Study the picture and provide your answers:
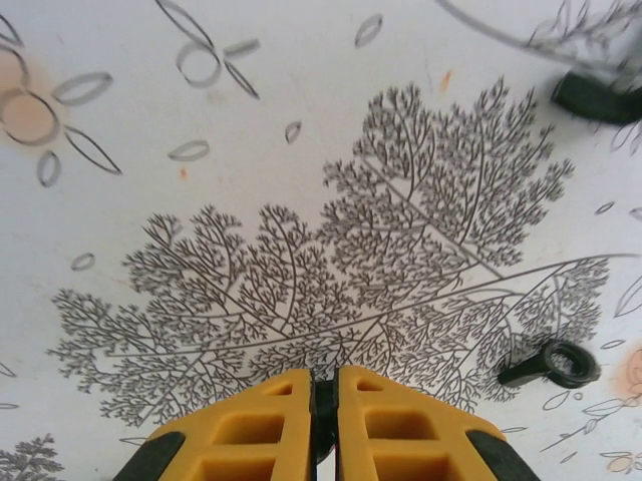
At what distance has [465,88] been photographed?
7.3cm

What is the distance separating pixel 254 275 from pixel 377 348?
0.119 ft

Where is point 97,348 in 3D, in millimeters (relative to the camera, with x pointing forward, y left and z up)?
(90, 50, -25)

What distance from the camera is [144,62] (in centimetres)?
6.6

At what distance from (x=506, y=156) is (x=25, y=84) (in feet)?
0.292

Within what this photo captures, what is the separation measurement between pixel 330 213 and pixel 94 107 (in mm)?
47

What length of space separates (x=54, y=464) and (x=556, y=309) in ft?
0.448

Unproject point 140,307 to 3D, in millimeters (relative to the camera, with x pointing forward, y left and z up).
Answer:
(86, 39, -15)

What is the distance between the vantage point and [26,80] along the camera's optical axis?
0.216 ft

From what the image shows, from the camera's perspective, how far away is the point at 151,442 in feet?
0.198

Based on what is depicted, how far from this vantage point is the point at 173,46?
0.066m

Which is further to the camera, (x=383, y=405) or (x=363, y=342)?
(x=363, y=342)

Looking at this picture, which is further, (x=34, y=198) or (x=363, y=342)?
(x=363, y=342)

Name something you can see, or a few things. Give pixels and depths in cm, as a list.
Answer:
- table (301,100): 7.1 cm

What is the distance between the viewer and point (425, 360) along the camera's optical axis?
101mm

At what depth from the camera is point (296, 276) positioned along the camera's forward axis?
87mm

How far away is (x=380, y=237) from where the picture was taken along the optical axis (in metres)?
0.084
